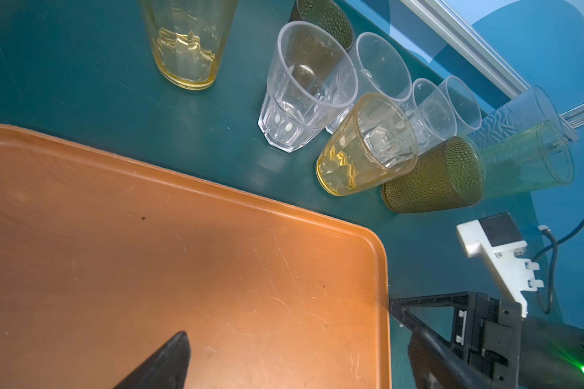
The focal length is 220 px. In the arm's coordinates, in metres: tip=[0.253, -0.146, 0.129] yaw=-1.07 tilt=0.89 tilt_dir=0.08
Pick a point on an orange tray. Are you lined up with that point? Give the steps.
Orange tray: at (135, 252)
Spot straight below the gripper: (239, 316)
Error right in the picture: about -0.084 m
Error up in the picture: about 0.047 m
Picture right, in the arm's axes = (cos(yaw), sin(yaw)) = (cos(-1.07), sin(-1.07)) = (0.480, -0.877)
Picture up, in the arm's axes = (-sin(yaw), cos(yaw)) = (0.877, 0.480)
Move = error right * picture right + error up * picture up = -0.084 * (0.480, -0.877) + 0.047 * (0.877, 0.480) = (0.001, 0.096) m
Target = tip + move = (0.253, -0.146) + (0.001, 0.096) = (0.254, -0.050) m
Length of the move = sqrt(0.001^2 + 0.096^2) = 0.096 m
Lined up (within 0.02 m)? 0.096 >= 0.02, so no
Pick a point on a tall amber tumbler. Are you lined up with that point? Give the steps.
Tall amber tumbler: at (187, 24)
Spot straight below the gripper: (239, 316)
Error right in the picture: about -0.070 m
Error up in the picture: about 0.200 m
Picture right, in the arm's axes = (cos(yaw), sin(yaw)) = (cos(-1.07), sin(-1.07)) = (0.480, -0.877)
Picture up, in the arm's axes = (-sin(yaw), cos(yaw)) = (0.877, 0.480)
Move = error right * picture right + error up * picture up = -0.070 * (0.480, -0.877) + 0.200 * (0.877, 0.480) = (0.142, 0.157) m
Target = tip + move = (0.253, -0.146) + (0.142, 0.157) = (0.395, 0.011) m
Length of the move = sqrt(0.142^2 + 0.157^2) = 0.212 m
Lined up (within 0.02 m)? 0.212 >= 0.02, so no
